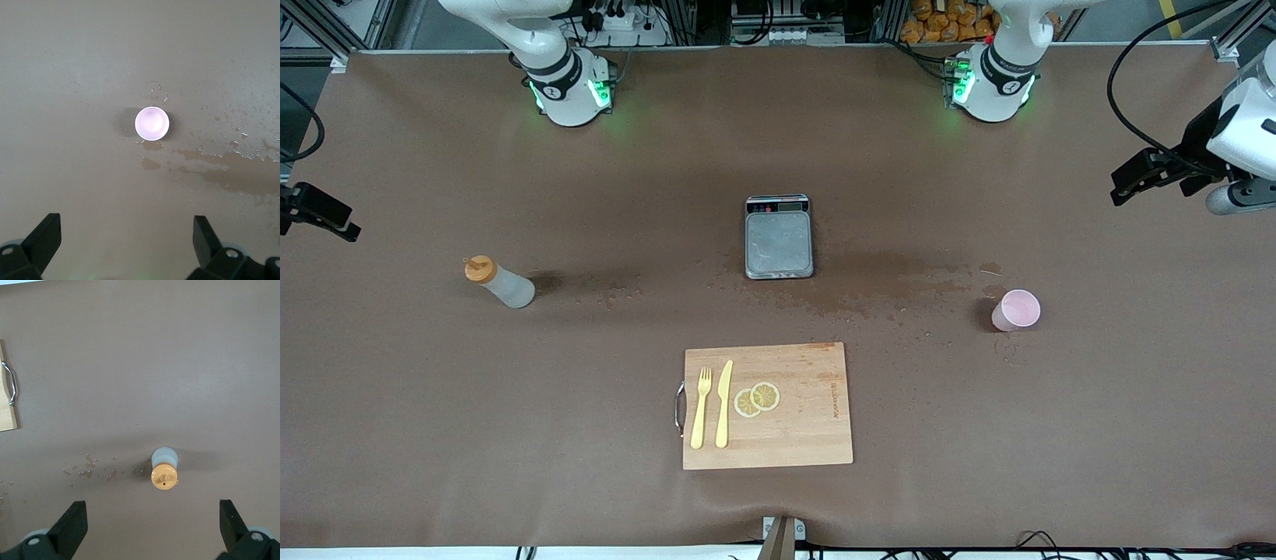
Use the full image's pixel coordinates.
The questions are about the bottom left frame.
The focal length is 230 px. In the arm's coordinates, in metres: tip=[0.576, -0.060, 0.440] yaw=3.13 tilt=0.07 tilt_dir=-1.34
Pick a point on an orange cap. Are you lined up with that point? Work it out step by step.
Orange cap: pixel (165, 469)
Spot straight below the gripper: (166, 434)
Error right in the picture: about 0.000 m
Error up in the picture: about -0.054 m
Picture right, in the arm's axes = (cos(yaw), sin(yaw)) = (cos(3.13), sin(3.13)) = (-1.000, 0.012)
Picture up, in the arm's axes = (-sin(yaw), cos(yaw)) = (-0.012, -1.000)
Move = error right * picture right + error up * picture up = 0.000 * (-1.000, 0.012) + (-0.054) * (-0.012, -1.000) = (0.001, 0.054) m
Target = tip + move = (0.576, -0.060) + (0.001, 0.054) = (0.577, -0.006) m
Length of the move = sqrt(0.001^2 + 0.054^2) = 0.054 m
Lined up (within 0.02 m)? 0.054 >= 0.02, so no
